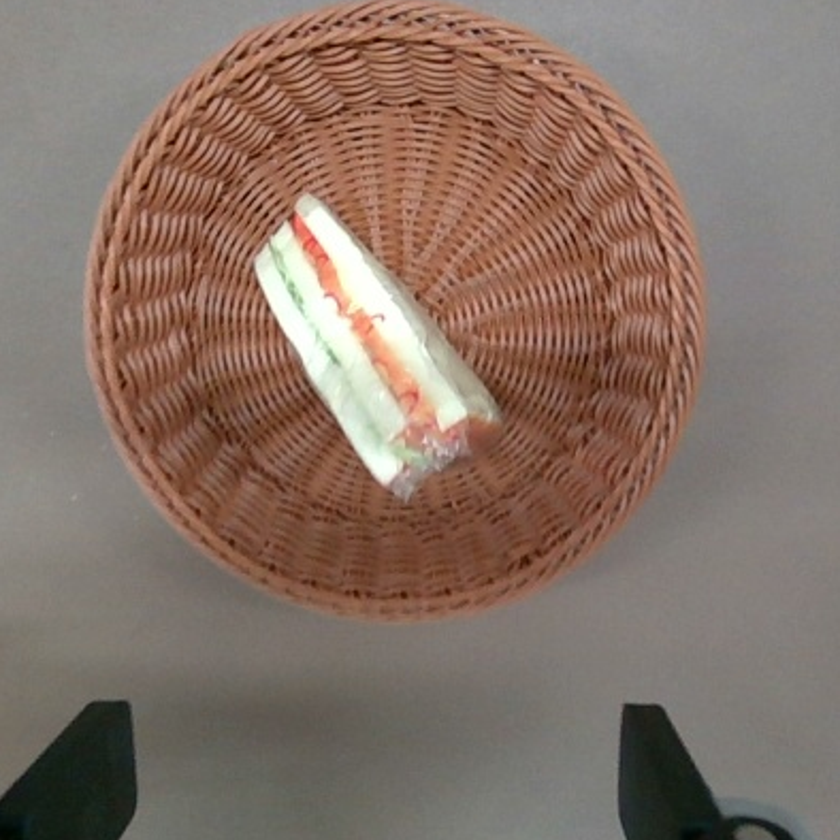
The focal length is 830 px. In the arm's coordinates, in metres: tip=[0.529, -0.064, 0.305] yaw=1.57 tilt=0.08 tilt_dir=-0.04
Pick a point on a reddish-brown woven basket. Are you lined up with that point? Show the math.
Reddish-brown woven basket: pixel (470, 150)
Where the gripper would land: (413, 474)
Error right in the image ≈ 0.027 m
Error up in the image ≈ 0.134 m
Image right, in the arm's axes = (cos(yaw), sin(yaw)) = (cos(1.57), sin(1.57)) = (0.001, 1.000)
Image up, in the arm's axes = (-sin(yaw), cos(yaw)) = (-1.000, 0.001)
Move = error right × image right + error up × image up = 0.027 × (0.001, 1.000) + 0.134 × (-1.000, 0.001) = (-0.134, 0.027) m
Goal = tip + move = (0.529, -0.064) + (-0.134, 0.027) = (0.395, -0.037) m
Length of the move = √((-0.134)² + 0.027²) = 0.137 m
Lined up (within 0.02 m)? 0.137 ≥ 0.02, so no
